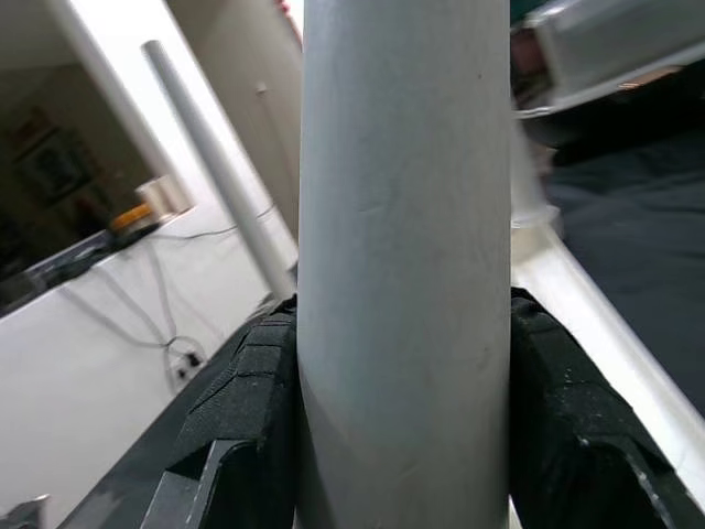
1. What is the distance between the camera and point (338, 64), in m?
The depth is 0.06 m.
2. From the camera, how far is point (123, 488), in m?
Its depth is about 0.42 m.
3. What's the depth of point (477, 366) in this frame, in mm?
Estimated at 66 mm.
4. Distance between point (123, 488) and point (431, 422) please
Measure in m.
~0.47 m
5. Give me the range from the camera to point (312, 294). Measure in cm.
I'd say 7 cm.
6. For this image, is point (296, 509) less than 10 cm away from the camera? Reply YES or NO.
YES
